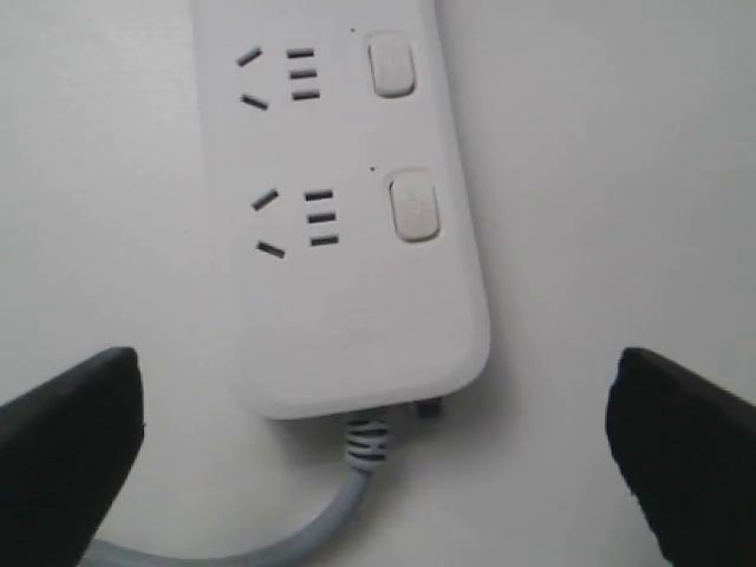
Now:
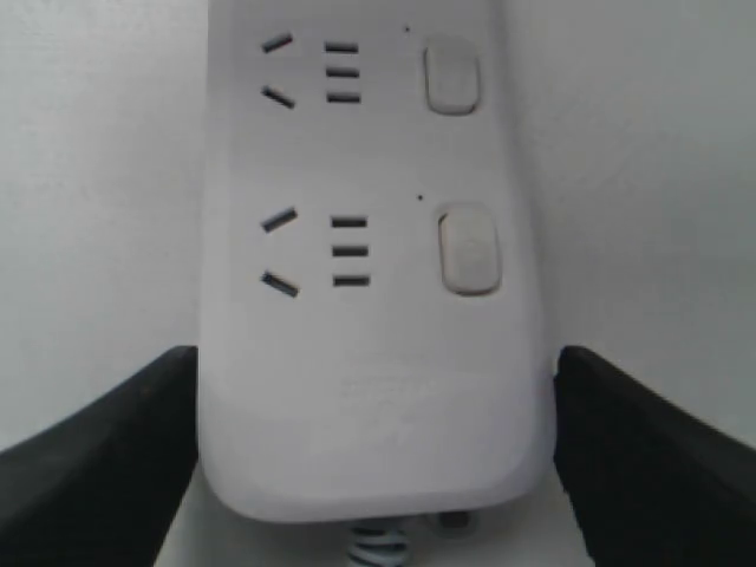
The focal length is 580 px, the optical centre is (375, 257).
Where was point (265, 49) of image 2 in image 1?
[239, 63]
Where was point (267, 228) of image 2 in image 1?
[256, 207]
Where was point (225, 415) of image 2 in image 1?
[240, 347]
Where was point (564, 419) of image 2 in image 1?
[493, 327]
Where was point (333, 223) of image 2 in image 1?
[307, 198]
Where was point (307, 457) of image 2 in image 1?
[302, 371]
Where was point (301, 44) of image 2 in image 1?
[268, 55]
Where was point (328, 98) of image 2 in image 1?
[294, 97]
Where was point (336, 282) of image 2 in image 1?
[313, 243]
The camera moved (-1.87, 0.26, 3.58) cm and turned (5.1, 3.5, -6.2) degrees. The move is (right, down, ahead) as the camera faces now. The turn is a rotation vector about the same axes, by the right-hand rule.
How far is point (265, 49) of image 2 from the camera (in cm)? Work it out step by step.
Match in image 1: (239, 63)
Lens distortion: small
With the camera's turn undone = (239, 63) rotated by (-5.1, -3.5, 6.2) degrees = (224, 101)
Disparity in y = 101 − 49 = 52 px
Pixels from centre = 101 − 257 = -156 px
Depth = (focal length × move down − pixels from centre × move ahead) / disparity = (580 × 0.26 − (-156) × 3.58) / 52 = (150.8 − (-558.48)) / 52 = 709.28 / 52 = 13.6 cm
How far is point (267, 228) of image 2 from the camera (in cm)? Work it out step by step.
Match in image 1: (256, 207)
Lens distortion: small
With the camera's turn undone = (256, 207) rotated by (-5.1, -3.5, 6.2) degrees = (223, 244)
Disparity in x = 223 − 267 = -44 px
Pixels from centre = 223 − 375 = -152 px
Depth = (focal length × move right − pixels from centre × move ahead) / disparity = (580 × (-1.87) − (-152) × 3.58) / (-44) = (-1084.6 − (-544.16)) / (-44) = -540.44 / (-44) = 12.3 cm
